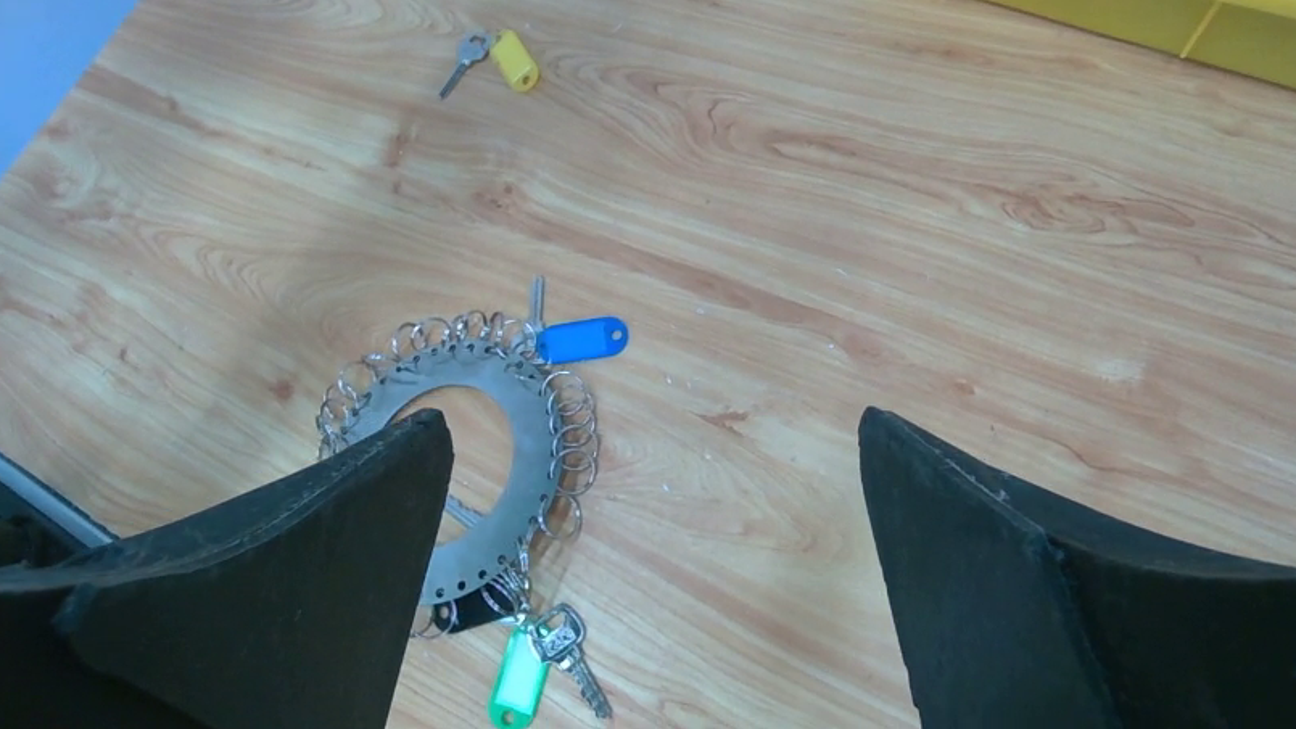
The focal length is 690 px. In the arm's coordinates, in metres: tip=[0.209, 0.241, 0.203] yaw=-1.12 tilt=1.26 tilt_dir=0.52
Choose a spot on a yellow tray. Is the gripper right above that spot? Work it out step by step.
Yellow tray: at (1246, 18)
Going straight down, the gripper lands at: (736, 526)
Offset right in the picture ≈ 0.245 m
Offset up in the picture ≈ 0.212 m
Picture right, in the arm's axes = (cos(yaw), sin(yaw)) = (cos(-1.12), sin(-1.12)) = (0.436, -0.900)
Picture up, in the arm's axes = (-sin(yaw), cos(yaw)) = (0.900, 0.436)
Move = offset right × picture right + offset up × picture up = 0.245 × (0.436, -0.900) + 0.212 × (0.900, 0.436) = (0.298, -0.128) m
New position = tip + move = (0.209, 0.241) + (0.298, -0.128) = (0.507, 0.113) m
Distance to move = √(0.298² + (-0.128)²) = 0.324 m
Lined up (within 0.02 m)? 0.324 ≥ 0.02, so no
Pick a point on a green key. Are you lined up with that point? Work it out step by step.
Green key: at (522, 678)
Going straight down, the gripper lands at: (736, 526)
Offset right in the picture ≈ -0.101 m
Offset up in the picture ≈ -0.067 m
Picture right, in the arm's axes = (cos(yaw), sin(yaw)) = (cos(-1.12), sin(-1.12)) = (0.436, -0.900)
Picture up, in the arm's axes = (-sin(yaw), cos(yaw)) = (0.900, 0.436)
Move = offset right × picture right + offset up × picture up = -0.101 × (0.436, -0.900) + (-0.067) × (0.900, 0.436) = (-0.104, 0.062) m
New position = tip + move = (0.209, 0.241) + (-0.104, 0.062) = (0.105, 0.303) m
Distance to move = √((-0.104)² + 0.062²) = 0.121 m
Lined up (within 0.02 m)? 0.121 ≥ 0.02, so no
